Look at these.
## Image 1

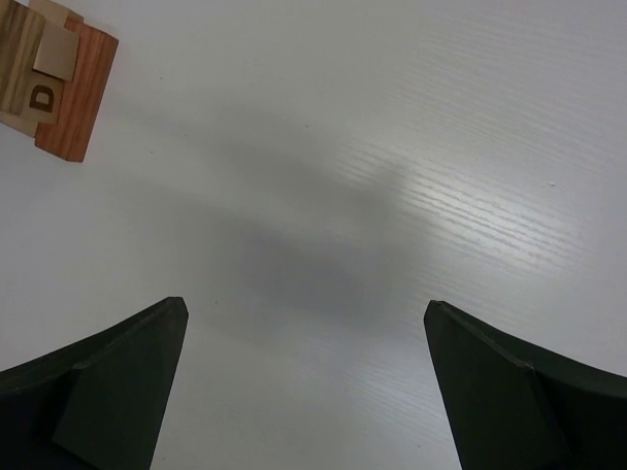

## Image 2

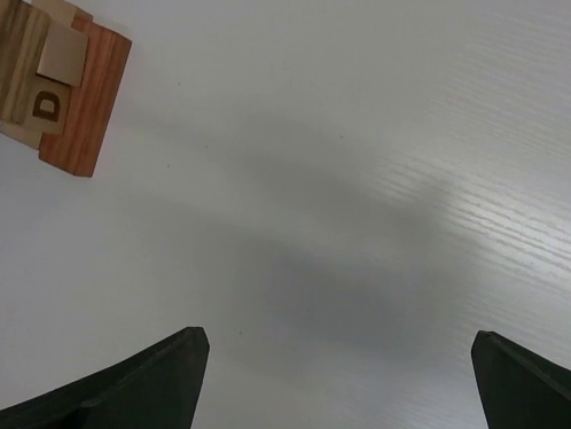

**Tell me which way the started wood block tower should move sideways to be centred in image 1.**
right

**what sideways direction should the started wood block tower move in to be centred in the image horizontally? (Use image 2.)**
right

